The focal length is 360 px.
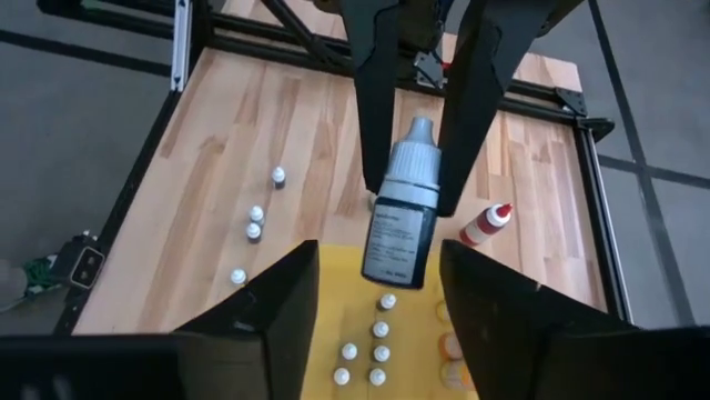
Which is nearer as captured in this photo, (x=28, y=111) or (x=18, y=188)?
(x=18, y=188)

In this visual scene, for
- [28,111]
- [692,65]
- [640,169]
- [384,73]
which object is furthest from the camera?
[692,65]

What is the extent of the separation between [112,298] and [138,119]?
1.312 metres

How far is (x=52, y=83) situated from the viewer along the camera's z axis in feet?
5.015

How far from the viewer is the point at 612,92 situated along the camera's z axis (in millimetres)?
2122

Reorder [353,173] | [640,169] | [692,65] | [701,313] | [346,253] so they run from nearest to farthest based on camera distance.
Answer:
[346,253]
[353,173]
[701,313]
[640,169]
[692,65]

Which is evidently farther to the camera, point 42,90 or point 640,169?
point 640,169

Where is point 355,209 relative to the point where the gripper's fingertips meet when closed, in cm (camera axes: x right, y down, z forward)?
(-0.6, 0.0, 45.0)

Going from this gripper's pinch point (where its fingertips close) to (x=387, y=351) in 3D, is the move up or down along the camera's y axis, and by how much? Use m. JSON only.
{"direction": "down", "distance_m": 0.167}

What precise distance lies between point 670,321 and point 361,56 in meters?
2.032

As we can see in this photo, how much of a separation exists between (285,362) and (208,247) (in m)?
0.467

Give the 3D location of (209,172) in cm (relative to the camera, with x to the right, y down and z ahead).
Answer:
(-21.7, -3.7, 54.6)

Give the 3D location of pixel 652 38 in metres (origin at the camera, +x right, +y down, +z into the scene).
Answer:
(2.055, -1.083, 2.444)

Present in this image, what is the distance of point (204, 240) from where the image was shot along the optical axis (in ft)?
1.640

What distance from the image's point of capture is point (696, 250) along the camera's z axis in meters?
1.701

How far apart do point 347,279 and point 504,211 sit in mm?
230

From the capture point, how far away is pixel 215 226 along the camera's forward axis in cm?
51.1

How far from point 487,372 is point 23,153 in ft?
6.035

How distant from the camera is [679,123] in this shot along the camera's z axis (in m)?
2.094

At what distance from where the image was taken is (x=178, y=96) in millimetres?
597

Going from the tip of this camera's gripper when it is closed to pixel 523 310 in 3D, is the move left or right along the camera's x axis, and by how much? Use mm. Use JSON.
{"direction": "right", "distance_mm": 22}

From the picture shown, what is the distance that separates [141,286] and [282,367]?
477 mm

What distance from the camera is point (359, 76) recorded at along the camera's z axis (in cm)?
10.1

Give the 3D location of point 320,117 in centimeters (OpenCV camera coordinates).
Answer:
(-5.6, -13.8, 62.7)

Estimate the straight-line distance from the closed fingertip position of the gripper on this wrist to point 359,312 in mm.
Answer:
406

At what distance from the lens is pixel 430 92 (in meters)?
0.685

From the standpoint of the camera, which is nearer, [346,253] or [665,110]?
[346,253]
